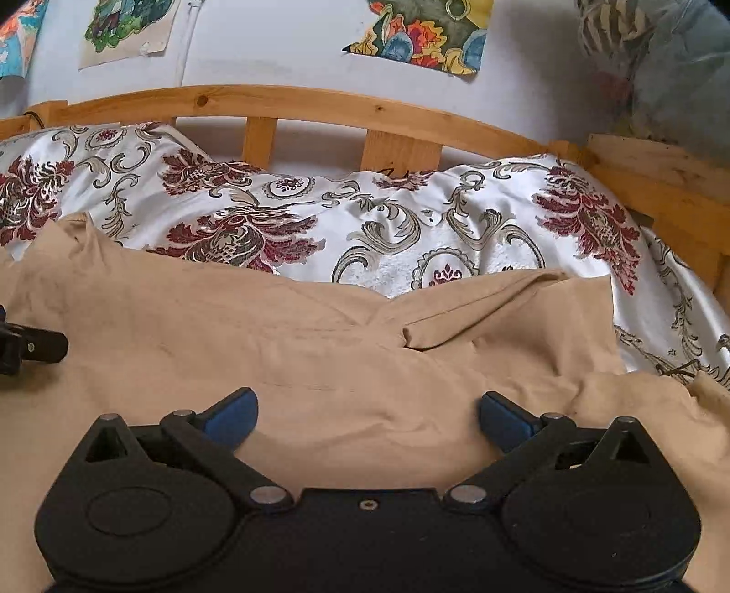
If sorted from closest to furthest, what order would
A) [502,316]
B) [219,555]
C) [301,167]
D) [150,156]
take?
[219,555] < [502,316] < [150,156] < [301,167]

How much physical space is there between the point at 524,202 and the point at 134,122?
617 millimetres

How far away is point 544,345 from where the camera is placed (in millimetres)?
172

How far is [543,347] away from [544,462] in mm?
122

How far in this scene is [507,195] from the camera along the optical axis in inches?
13.17

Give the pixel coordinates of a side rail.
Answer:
(662,183)

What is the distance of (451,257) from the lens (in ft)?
0.960

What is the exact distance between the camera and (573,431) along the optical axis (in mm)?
78

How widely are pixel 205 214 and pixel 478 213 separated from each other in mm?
289

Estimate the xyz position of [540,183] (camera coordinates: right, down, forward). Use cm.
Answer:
(20.0, -15.5, 34.3)

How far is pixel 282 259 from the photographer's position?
27.1cm

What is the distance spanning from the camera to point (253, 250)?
0.894ft

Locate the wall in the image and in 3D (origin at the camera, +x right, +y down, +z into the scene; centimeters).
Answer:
(283,55), at (-14.9, -44.8, 44.8)

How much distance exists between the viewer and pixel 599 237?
11.24 inches

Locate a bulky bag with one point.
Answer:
[675,69]

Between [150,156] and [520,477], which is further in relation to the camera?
[150,156]

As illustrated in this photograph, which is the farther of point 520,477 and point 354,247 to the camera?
point 354,247

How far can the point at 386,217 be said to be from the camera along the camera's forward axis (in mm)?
334

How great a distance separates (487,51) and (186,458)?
679mm

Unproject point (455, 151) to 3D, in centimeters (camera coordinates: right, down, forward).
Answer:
(13.5, -26.1, 48.7)
